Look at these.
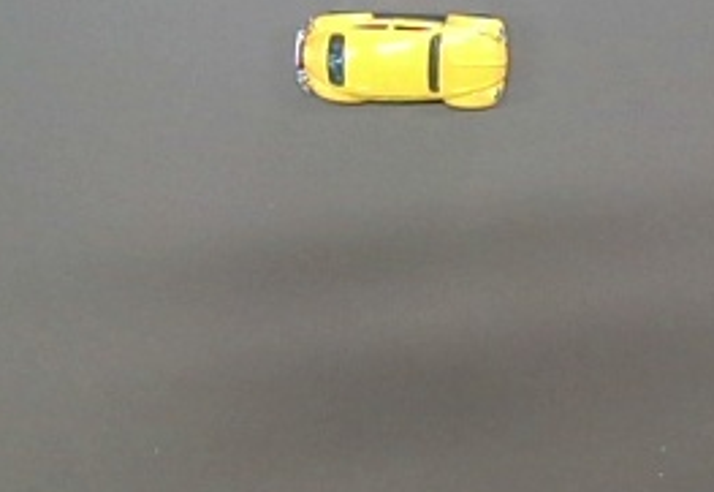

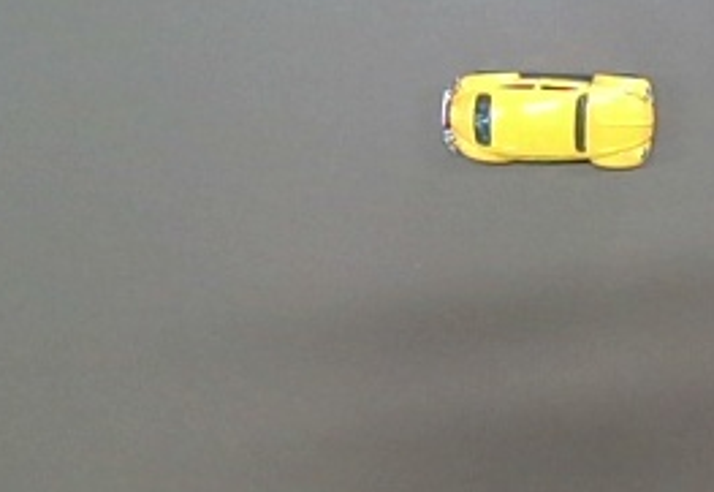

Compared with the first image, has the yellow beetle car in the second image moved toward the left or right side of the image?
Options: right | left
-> right
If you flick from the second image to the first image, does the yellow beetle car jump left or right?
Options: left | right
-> left
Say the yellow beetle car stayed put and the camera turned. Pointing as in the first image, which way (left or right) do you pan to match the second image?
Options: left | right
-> left
